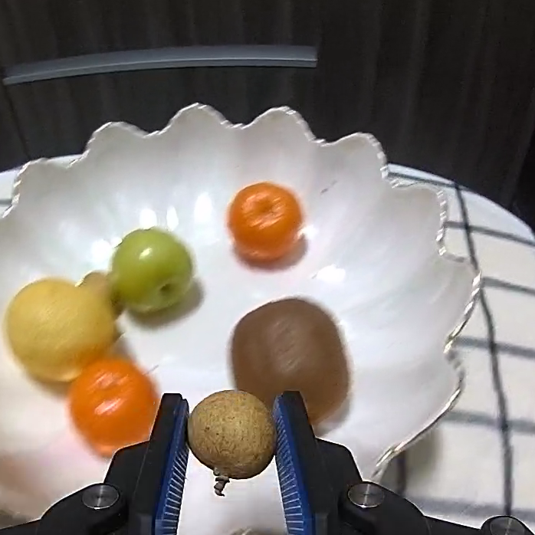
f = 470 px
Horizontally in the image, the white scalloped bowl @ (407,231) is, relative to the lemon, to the right.
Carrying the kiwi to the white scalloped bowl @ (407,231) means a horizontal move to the right in the frame.
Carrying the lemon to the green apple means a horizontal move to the right in the frame.
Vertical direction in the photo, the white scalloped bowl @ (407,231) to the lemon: down.
